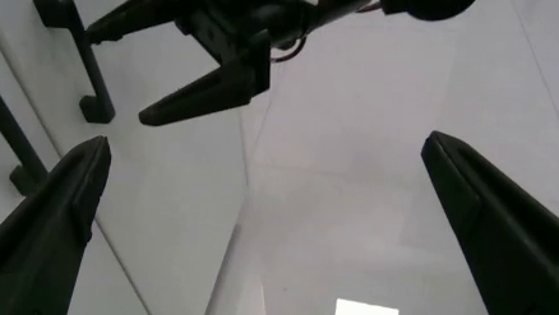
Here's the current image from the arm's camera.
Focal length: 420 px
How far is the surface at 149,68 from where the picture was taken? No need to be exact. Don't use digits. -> Four hundred fifty-four millimetres
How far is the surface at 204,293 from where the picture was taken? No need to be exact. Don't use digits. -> Six hundred seventy-six millimetres
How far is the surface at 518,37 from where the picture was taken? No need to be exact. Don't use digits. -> One thousand four hundred seventeen millimetres
